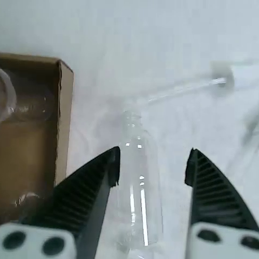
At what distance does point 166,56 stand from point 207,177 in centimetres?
18.7

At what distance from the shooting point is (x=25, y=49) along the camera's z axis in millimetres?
260

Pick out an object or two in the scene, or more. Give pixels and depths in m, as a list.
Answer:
- box (63,124): 0.217 m

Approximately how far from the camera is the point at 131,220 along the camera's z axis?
251 mm

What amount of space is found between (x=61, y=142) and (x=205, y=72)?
168 millimetres

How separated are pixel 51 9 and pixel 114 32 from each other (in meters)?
0.073

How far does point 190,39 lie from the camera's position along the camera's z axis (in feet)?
0.879

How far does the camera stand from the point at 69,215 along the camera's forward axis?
9.0 cm

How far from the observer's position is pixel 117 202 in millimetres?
252

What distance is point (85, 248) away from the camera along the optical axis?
86mm

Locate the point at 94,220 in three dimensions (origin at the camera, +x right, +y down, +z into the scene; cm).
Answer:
(-1.4, 3.7, 9.8)

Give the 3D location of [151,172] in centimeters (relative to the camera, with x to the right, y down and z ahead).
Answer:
(2.3, 4.5, 25.4)

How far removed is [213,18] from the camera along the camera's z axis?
271mm

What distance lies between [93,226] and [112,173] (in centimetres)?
3.6

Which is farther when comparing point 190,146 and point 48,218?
point 190,146

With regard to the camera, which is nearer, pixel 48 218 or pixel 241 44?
pixel 48 218

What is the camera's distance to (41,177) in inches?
9.76
